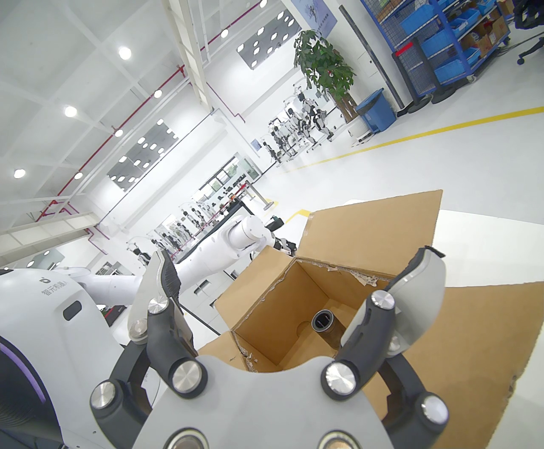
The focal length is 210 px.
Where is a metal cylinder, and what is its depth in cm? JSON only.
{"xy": [329, 328], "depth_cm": 40.9}
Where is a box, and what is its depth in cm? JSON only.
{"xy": [469, 359], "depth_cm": 25.1}
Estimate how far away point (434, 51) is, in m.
2.387
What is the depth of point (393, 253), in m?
0.284
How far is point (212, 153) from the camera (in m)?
5.984
